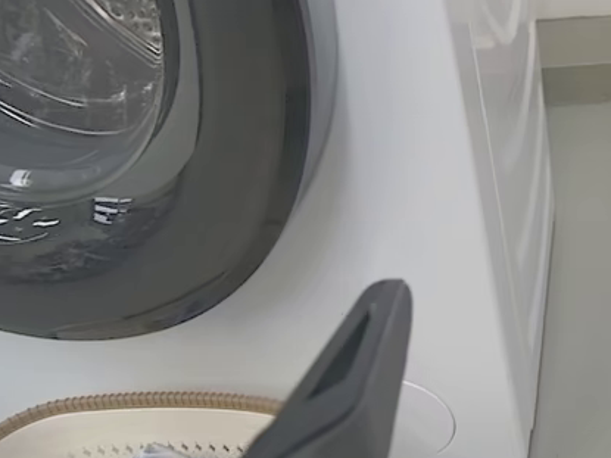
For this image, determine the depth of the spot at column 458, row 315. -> 507 millimetres
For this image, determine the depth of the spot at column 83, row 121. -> 551 millimetres
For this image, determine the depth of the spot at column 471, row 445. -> 587 millimetres
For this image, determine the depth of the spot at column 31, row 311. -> 573 millimetres
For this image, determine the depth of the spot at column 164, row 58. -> 427 millimetres
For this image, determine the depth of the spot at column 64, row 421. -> 652 millimetres
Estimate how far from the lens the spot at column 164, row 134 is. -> 460 millimetres
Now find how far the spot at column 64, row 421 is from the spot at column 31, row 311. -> 123 millimetres
